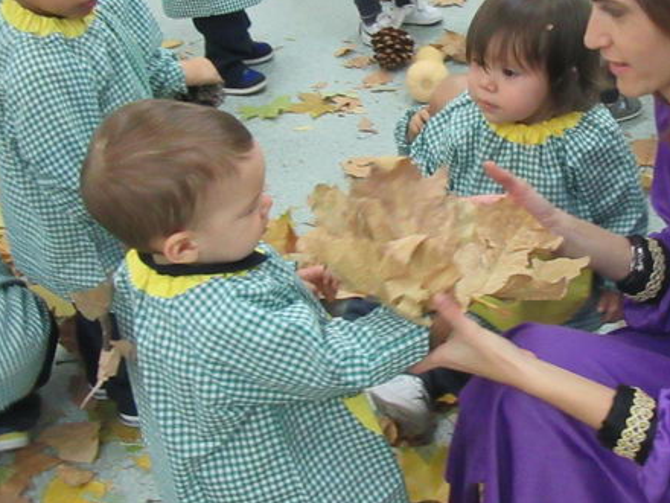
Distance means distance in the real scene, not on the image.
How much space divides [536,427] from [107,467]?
55.5 inches

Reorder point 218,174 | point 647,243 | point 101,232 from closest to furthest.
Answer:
1. point 218,174
2. point 647,243
3. point 101,232

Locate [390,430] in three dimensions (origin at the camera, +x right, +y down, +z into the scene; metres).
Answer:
(0.14, 0.44, 2.77)

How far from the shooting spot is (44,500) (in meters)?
2.80

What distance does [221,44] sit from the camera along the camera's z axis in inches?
173

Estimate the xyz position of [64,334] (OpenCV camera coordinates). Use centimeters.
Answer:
(-73, 22, 319)

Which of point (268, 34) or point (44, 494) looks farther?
point (268, 34)

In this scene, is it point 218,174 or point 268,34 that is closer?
point 218,174

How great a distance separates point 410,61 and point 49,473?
225cm

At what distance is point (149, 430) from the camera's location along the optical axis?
2.10 metres

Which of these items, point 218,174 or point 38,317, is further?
point 38,317

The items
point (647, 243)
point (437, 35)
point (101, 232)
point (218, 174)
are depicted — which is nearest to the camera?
point (218, 174)

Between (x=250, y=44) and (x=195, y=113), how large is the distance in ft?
8.88

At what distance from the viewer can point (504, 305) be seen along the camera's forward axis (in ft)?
8.12

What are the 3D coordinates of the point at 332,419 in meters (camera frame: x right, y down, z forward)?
(0.00, 0.31, 2.05)

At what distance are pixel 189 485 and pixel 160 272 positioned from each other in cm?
41

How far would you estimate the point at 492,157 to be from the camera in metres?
2.59

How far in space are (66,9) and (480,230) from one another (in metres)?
1.24

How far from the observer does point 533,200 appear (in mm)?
2106

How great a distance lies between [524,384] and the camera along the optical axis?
171 centimetres

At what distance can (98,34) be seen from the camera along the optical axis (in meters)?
2.66

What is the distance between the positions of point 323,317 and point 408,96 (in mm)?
2430

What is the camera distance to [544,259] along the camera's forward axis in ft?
6.35
